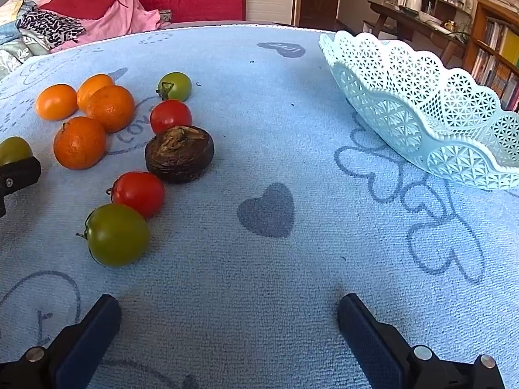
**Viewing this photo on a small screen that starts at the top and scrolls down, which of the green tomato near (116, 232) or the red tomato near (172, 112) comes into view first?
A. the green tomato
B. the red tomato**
B.

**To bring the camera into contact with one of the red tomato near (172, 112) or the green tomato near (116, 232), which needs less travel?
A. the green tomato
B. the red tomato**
A.

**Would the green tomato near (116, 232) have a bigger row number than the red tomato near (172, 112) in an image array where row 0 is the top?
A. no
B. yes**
B.

